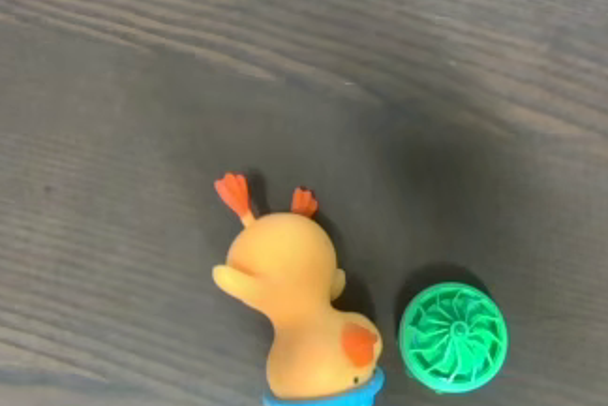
The green ball at (x=453, y=322) is approximately 2.0 inches in width.
The 3D distance between the orange rubber duck at (x=282, y=277) and the green ball at (x=453, y=322) comes to 3.2 inches.
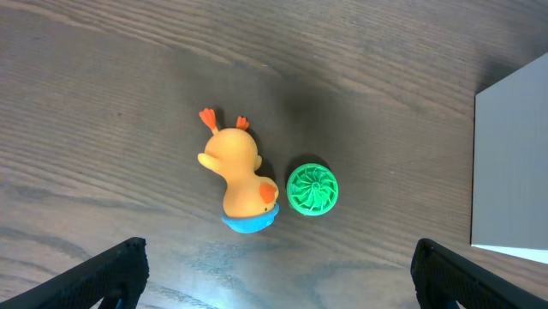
The 3D distance between the orange rubber duck at (x=231, y=157) and the green ball at (x=312, y=187) comes to 3.3 inches.
